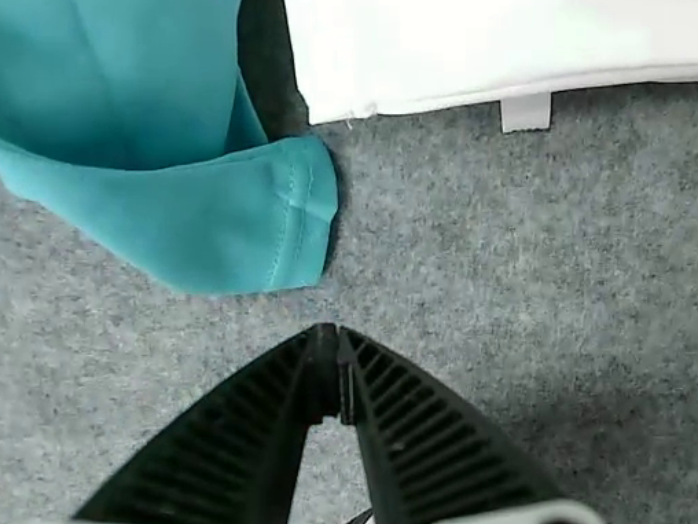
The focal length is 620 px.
Camera-to-surface at 465,362 range? around 214mm
What depth would a depth sensor at the camera report for the surface at 373,28? around 172mm
How far into the scene is the surface at 0,270, counting from the camera? around 211mm
What's the z-distance of the surface at 366,266 from the camera? around 204mm
Tell me the distance from the viewpoint to the surface at 581,442. around 222mm
I want to know how far the surface at 269,39 is from the camera. around 183mm
How far is the surface at 269,39 located from the surface at 0,270? around 118mm
